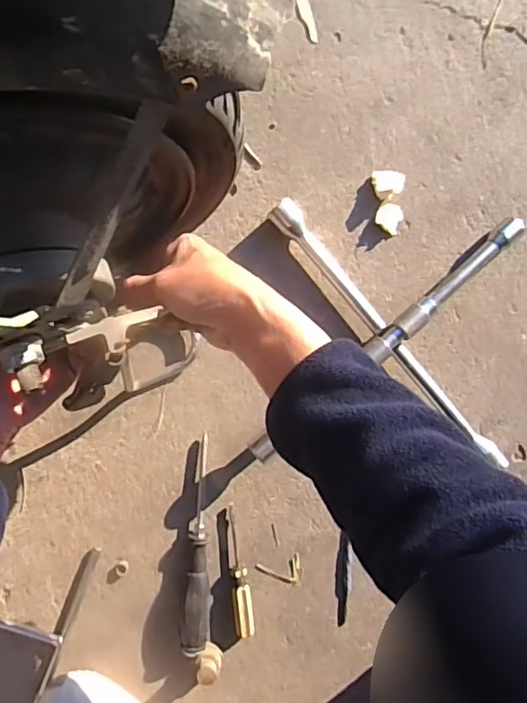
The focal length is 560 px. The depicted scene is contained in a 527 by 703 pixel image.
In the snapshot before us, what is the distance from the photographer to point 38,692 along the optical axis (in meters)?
0.502

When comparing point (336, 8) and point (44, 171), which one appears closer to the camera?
point (44, 171)

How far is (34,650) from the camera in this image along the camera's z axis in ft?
1.669

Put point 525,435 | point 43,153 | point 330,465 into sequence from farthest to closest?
point 525,435 → point 330,465 → point 43,153

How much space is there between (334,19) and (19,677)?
0.673 metres

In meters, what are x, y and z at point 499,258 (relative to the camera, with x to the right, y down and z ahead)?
(0.225, -0.089, 0.534)

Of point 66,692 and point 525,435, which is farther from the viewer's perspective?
point 525,435

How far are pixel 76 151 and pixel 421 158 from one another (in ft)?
1.189

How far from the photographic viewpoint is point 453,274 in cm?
52.3

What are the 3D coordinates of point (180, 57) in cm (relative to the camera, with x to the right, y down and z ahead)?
(-3.0, -10.6, 20.3)

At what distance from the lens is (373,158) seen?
53.2 cm

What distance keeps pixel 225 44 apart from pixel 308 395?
194mm

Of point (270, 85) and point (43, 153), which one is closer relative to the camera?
point (43, 153)

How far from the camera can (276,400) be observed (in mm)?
350

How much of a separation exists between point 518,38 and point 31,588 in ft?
2.248

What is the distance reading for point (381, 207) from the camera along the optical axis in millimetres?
528

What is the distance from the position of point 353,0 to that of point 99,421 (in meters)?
0.462

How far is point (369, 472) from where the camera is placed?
31.1 cm

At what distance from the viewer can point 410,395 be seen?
0.334 m

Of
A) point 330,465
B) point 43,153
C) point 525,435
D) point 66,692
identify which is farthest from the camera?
point 525,435

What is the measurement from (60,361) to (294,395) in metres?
0.192

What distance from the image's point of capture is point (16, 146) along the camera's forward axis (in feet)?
0.844

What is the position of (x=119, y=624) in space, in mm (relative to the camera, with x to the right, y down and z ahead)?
(-134, 253, 521)
